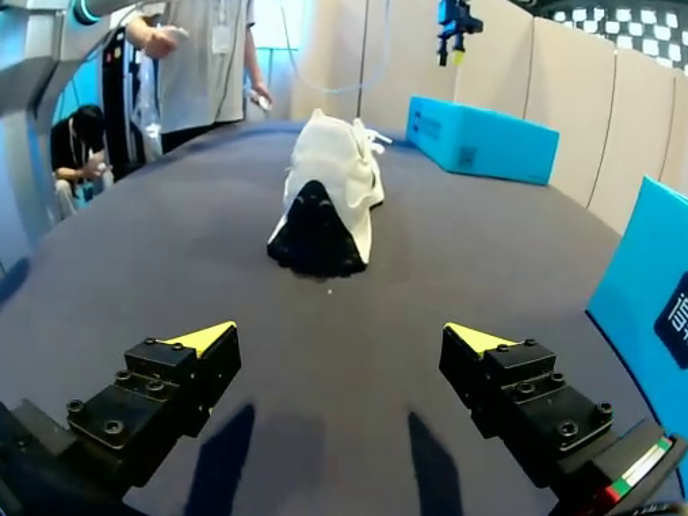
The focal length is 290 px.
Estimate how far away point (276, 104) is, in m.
1.994
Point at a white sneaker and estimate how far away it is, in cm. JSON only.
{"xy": [329, 201], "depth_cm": 20.9}
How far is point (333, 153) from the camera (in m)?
0.205
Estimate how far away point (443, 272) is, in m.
0.250
